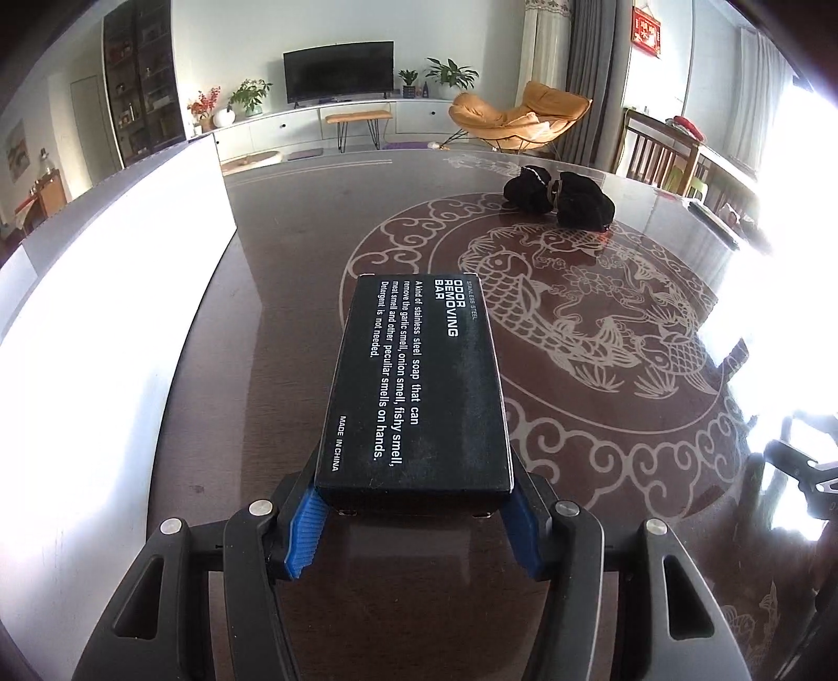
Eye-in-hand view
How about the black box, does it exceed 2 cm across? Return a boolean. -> true
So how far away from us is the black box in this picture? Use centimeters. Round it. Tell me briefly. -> Approximately 10 cm.
